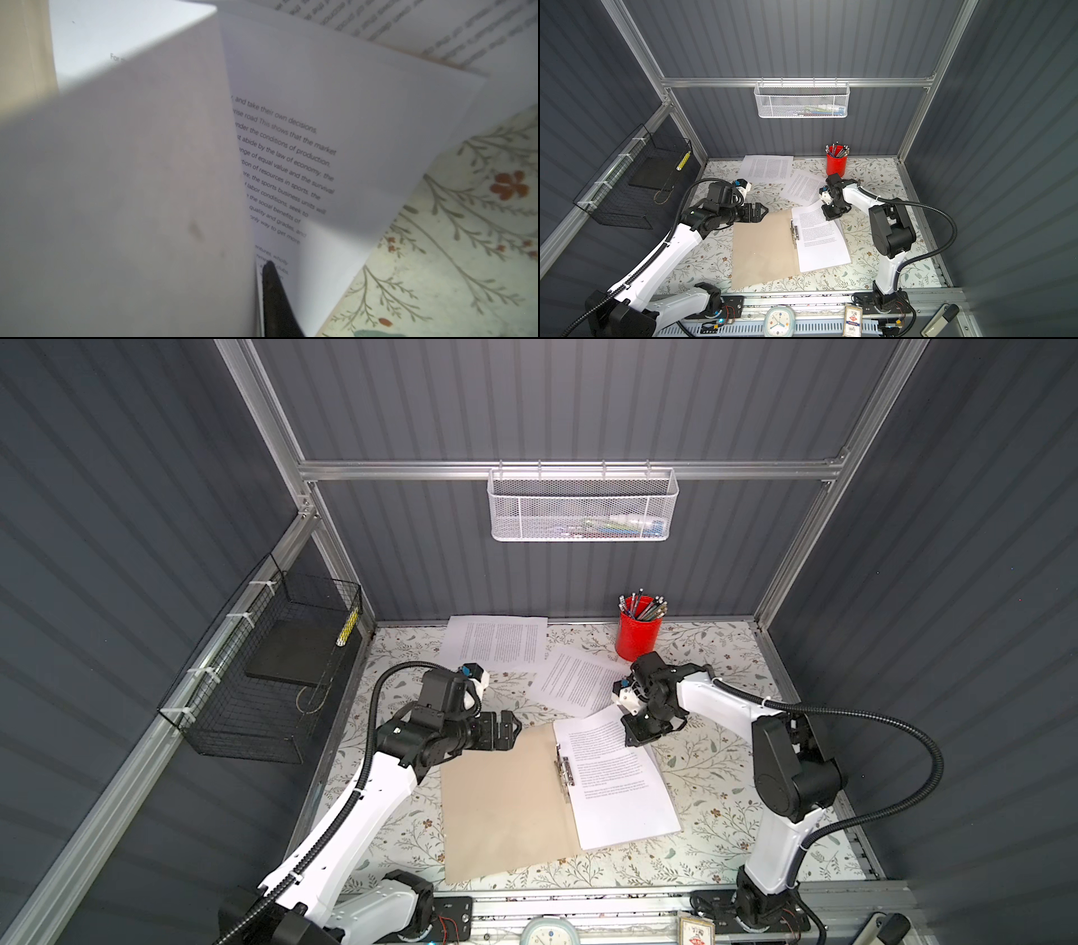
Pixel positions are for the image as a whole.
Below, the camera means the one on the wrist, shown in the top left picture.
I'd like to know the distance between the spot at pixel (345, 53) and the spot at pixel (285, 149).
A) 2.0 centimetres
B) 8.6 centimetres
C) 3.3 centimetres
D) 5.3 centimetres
D
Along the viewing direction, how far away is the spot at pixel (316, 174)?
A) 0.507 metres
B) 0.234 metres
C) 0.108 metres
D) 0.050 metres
C
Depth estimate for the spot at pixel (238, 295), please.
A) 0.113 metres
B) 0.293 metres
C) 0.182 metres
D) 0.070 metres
D
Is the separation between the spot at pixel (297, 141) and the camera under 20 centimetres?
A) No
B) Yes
B
